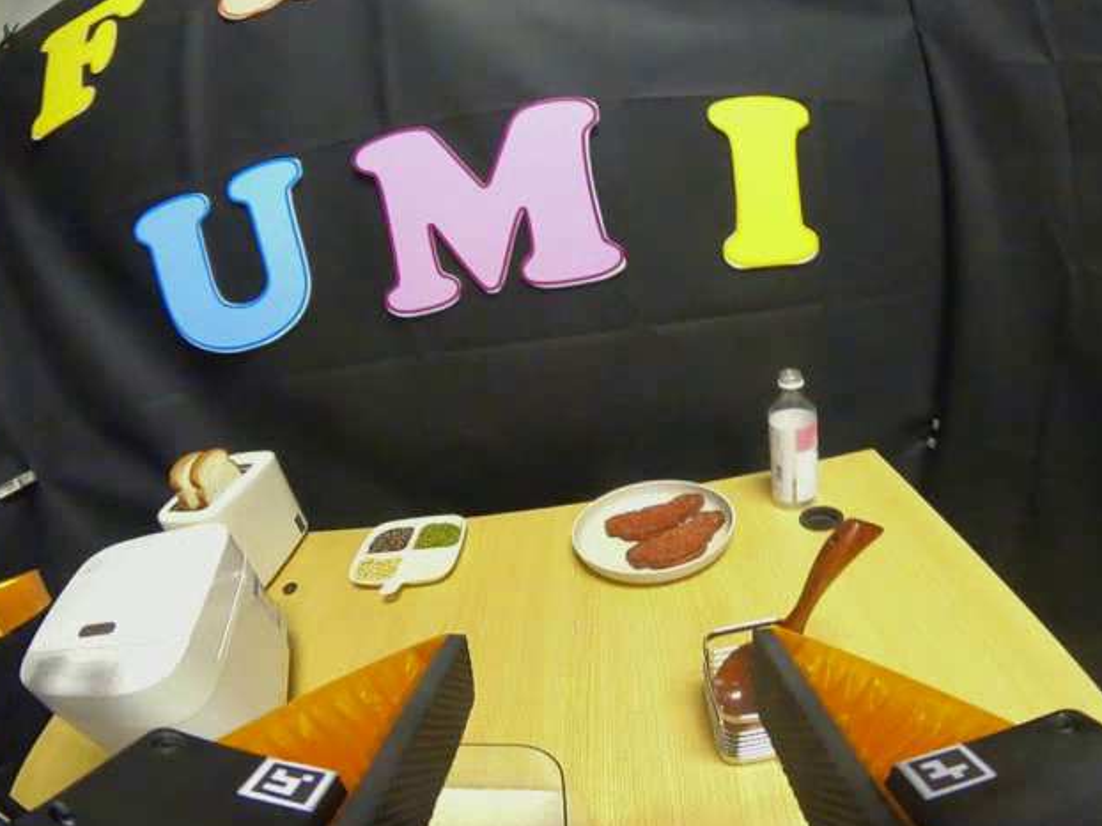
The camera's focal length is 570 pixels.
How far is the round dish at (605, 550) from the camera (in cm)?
70.8
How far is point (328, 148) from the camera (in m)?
0.687
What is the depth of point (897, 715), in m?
0.085
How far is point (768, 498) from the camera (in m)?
0.712
